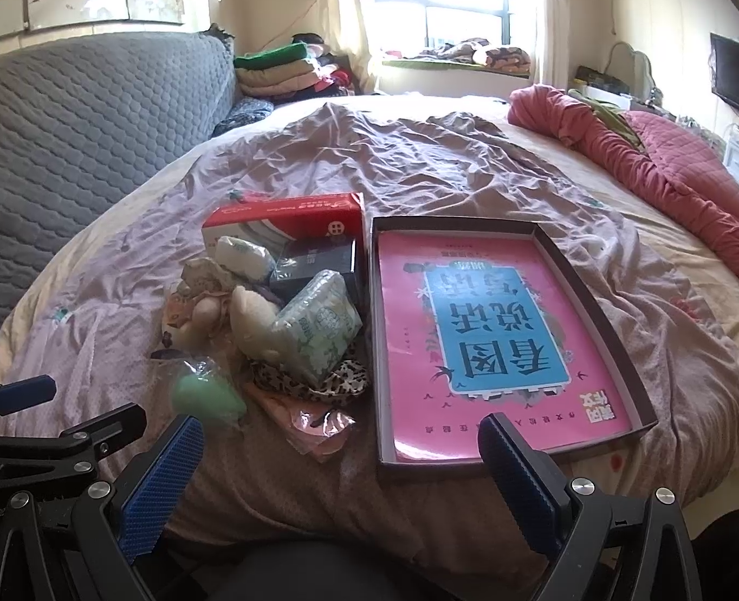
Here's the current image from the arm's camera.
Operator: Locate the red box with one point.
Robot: (290, 215)
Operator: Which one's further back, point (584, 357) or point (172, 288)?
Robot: Seen from the camera, of point (584, 357) and point (172, 288) the further one is point (172, 288).
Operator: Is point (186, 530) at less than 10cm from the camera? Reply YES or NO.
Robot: NO.
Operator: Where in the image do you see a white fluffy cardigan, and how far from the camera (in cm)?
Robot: This photo doesn't show any white fluffy cardigan.
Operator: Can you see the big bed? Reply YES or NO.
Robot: YES.
